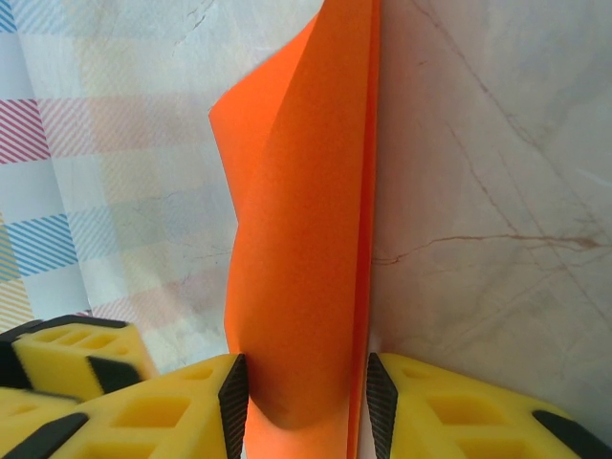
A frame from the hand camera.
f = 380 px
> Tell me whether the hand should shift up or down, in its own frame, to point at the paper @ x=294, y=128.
up
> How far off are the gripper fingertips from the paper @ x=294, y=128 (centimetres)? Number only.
5.9
